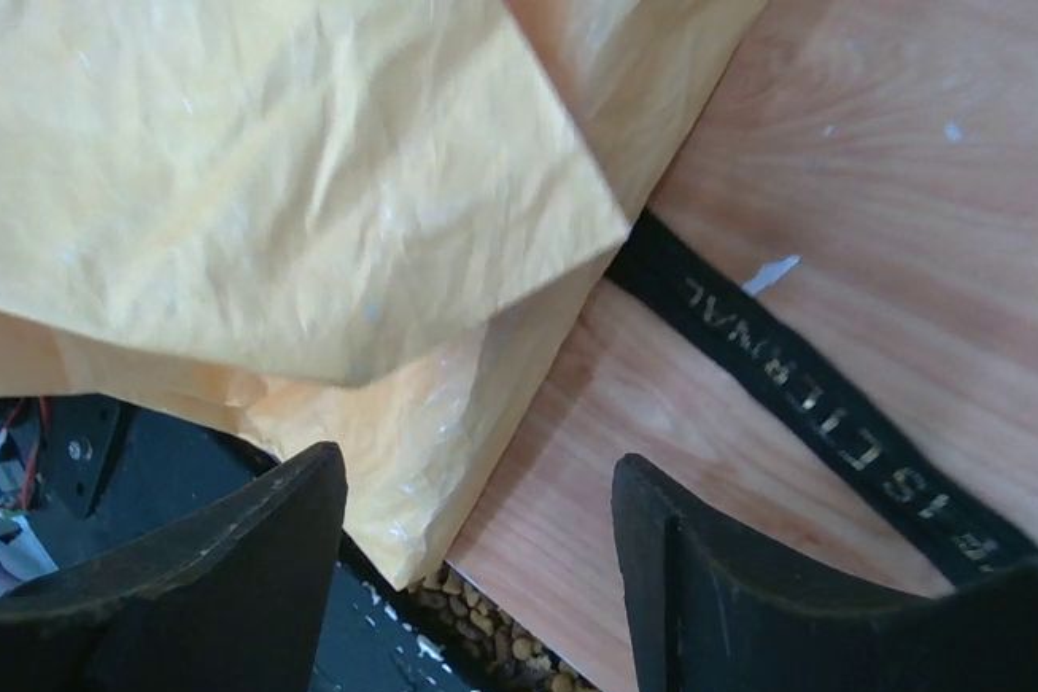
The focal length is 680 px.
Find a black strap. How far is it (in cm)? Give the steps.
Position in the image: (962, 533)
Endpoints: (796, 433), (844, 378)
Span in pixels = √((844 − 796)² + (433 − 378)²) = 73 px
True span ≈ 1.6 cm
Depth = focal length × true span / span in pixels = 680 × 1.6 / 73 = 14.9 cm
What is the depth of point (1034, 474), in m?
0.14
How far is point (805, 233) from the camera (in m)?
0.16
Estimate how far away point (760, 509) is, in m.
0.17
